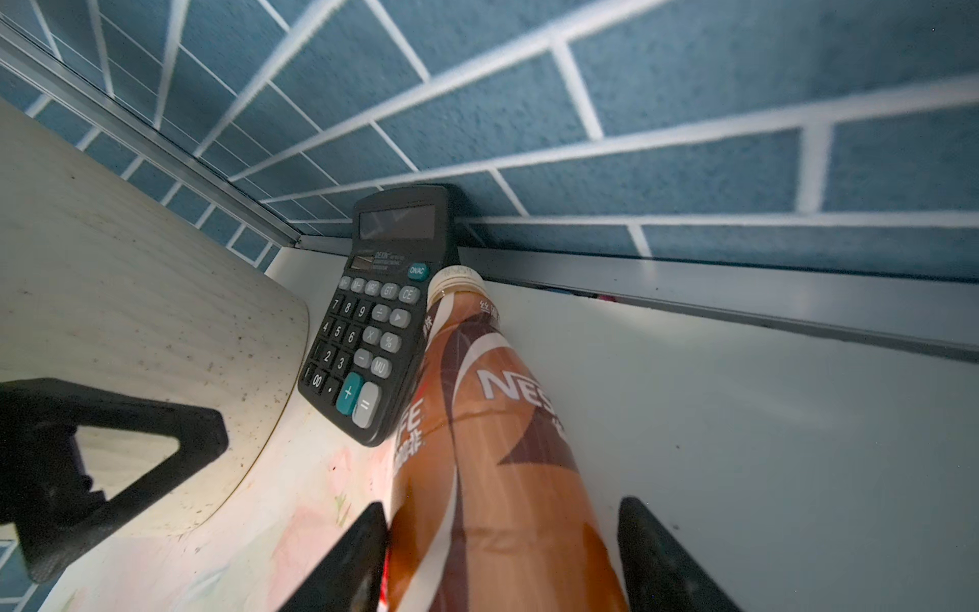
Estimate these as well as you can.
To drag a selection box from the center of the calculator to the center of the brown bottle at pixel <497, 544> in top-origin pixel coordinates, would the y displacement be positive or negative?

Positive

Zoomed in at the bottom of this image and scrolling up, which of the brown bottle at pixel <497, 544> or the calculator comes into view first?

The brown bottle

